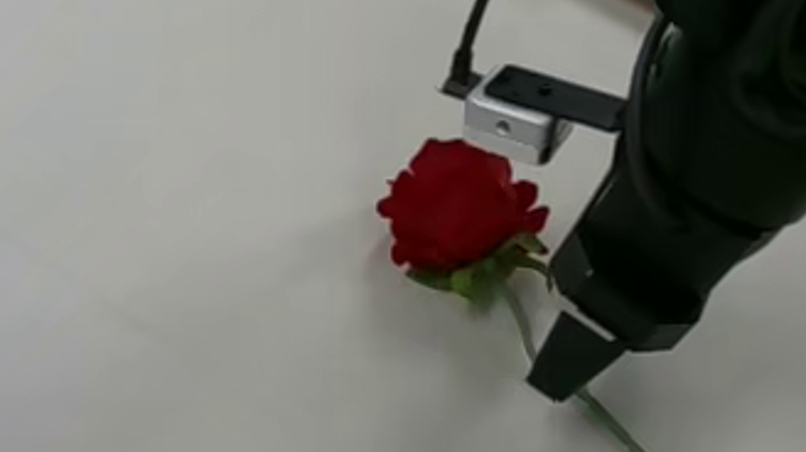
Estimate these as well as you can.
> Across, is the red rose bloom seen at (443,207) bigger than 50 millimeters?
yes
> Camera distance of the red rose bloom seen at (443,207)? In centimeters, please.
about 48.7 centimeters
